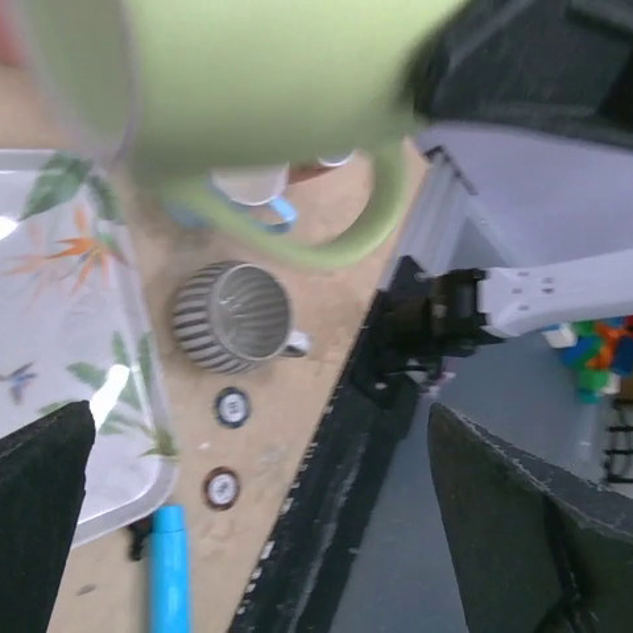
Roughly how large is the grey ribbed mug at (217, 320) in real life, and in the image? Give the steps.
Actual size ≈ 10.7 cm
Edge pixels: (174, 332), (289, 301)
Size in the image = sqrt((289 - 174)^2 + (332 - 301)^2) = 119 px
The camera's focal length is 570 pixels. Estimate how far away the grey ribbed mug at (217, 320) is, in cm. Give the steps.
Distance from the camera = focal length * actual size / size in the image = 570 * 10.7 / 119 = 51.3 cm
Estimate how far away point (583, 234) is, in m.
0.845
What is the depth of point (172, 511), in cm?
46.8
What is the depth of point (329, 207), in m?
0.675
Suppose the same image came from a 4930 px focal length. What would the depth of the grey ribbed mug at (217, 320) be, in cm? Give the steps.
Distance from the camera = focal length * actual size / size in the image = 4930 * 10.7 / 119 = 443.3 cm
